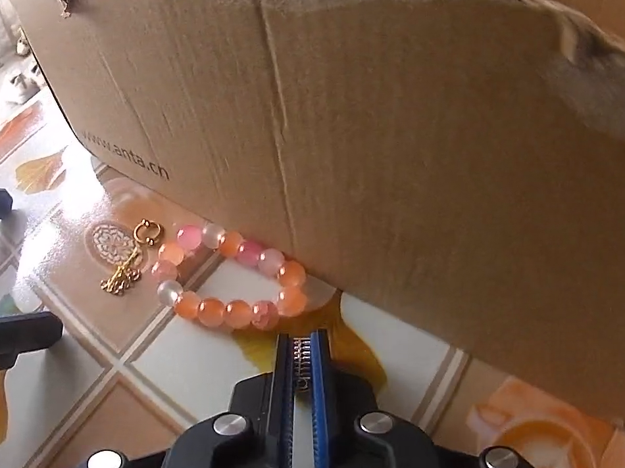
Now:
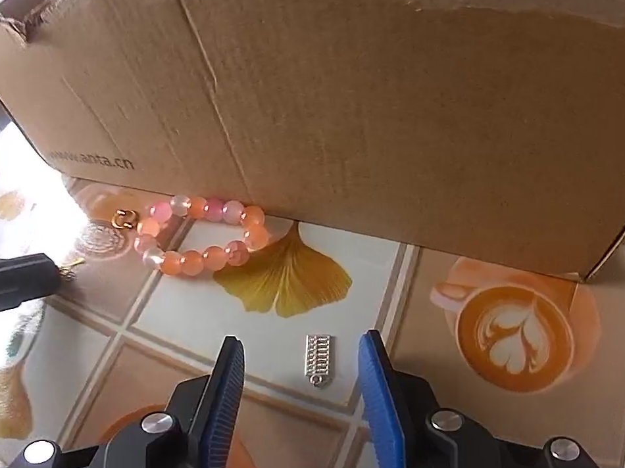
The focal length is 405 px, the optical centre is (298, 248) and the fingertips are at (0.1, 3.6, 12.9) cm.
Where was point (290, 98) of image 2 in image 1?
[375, 171]
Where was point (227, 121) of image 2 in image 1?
[288, 171]
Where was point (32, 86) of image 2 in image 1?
[71, 58]
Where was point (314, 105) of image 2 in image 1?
[404, 189]
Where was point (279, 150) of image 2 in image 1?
[343, 221]
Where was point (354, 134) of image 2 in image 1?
[442, 235]
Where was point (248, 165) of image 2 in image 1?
[301, 224]
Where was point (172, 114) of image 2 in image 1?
[223, 142]
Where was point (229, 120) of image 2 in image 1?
[292, 171]
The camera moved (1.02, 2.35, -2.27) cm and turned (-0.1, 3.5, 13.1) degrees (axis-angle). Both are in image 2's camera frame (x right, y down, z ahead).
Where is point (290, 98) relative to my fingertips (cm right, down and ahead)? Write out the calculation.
Match in image 1: (375, 171)
Lens distortion: too large to triangulate
Depth by eye ≈ 11.2 cm
Right of the camera ≈ -0.2 cm
Down from the camera ≈ -4.4 cm
From the fingertips = (right, down, depth) − fingertips = (-0.2, -4.4, 11.2) − (0.1, 3.6, 12.9) = (-0.3, -8.0, -1.7) cm
Would the fingertips close on that exact spot? no
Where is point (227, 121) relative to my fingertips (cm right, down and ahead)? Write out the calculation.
Match in image 1: (288, 171)
Lens distortion: too large to triangulate
Depth by eye ≈ 13.0 cm
Right of the camera ≈ -2.4 cm
Down from the camera ≈ -4.3 cm
From the fingertips = (right, down, depth) − fingertips = (-2.4, -4.3, 13.0) − (0.1, 3.6, 12.9) = (-2.5, -7.9, 0.1) cm
Would the fingertips close on that exact spot? no
